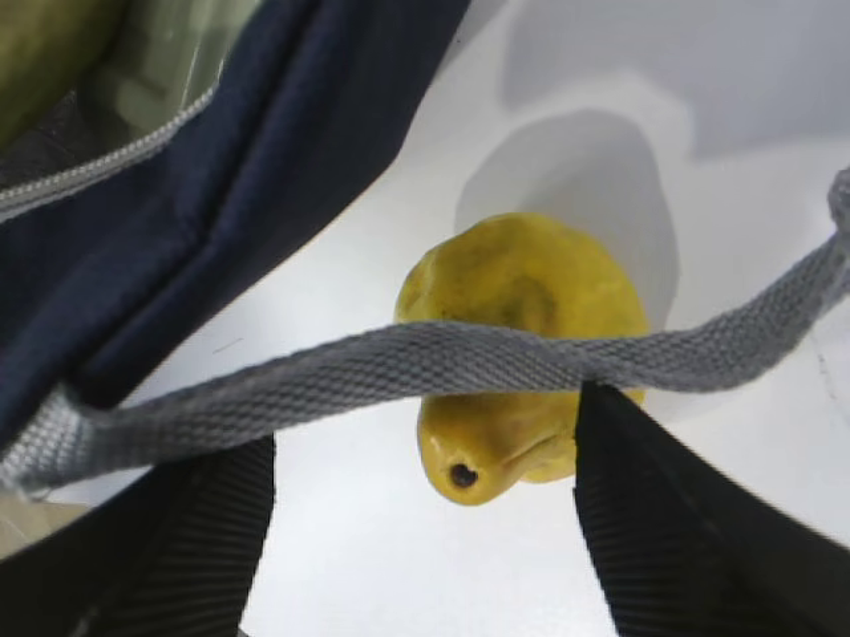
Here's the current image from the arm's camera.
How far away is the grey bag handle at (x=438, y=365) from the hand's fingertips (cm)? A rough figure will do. It measures 2 cm.
